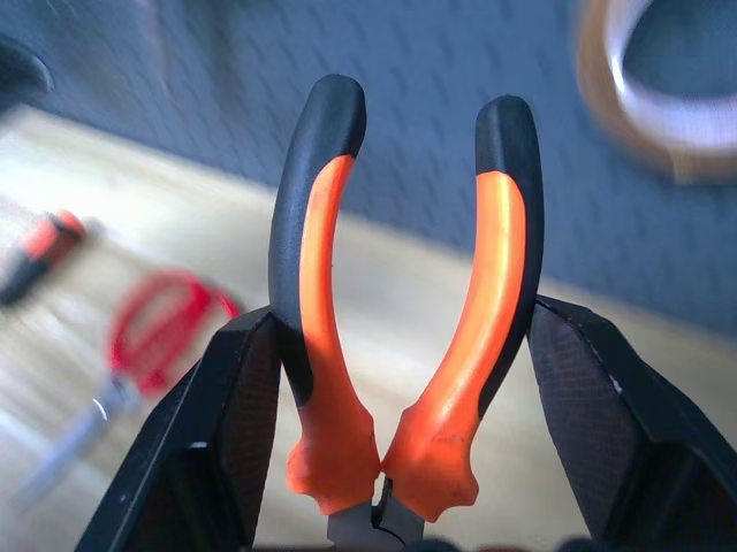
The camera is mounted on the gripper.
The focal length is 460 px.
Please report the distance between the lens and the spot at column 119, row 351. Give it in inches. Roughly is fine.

12

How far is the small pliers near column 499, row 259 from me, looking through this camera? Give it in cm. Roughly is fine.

9

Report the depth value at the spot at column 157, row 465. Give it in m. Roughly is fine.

0.06

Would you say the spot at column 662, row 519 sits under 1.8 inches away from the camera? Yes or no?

No.

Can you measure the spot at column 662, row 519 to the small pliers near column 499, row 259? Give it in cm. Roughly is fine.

5

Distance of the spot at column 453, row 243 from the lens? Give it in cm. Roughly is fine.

33

